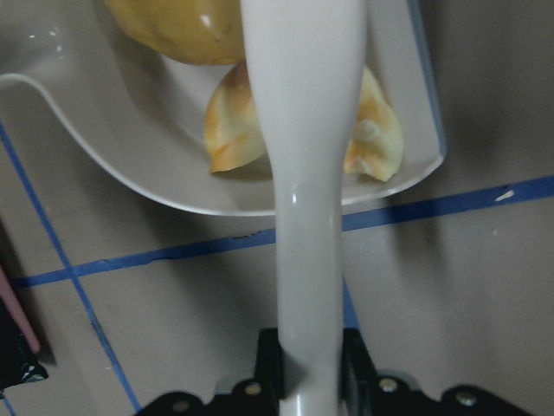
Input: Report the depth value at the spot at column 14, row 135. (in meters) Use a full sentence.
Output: The estimated depth of the spot at column 14, row 135 from the camera is 0.314 meters.
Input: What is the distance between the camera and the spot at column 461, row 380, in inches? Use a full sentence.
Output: Measured from the camera, the spot at column 461, row 380 is 9.3 inches away.
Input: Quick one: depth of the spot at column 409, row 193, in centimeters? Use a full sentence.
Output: The spot at column 409, row 193 lies at roughly 21.0 centimeters from the camera.
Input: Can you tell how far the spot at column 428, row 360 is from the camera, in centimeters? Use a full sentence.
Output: Along the camera's viewing axis, the spot at column 428, row 360 is 24.0 centimeters out.
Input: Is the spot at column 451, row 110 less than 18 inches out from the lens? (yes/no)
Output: yes
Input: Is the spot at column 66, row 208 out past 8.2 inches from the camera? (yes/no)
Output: yes
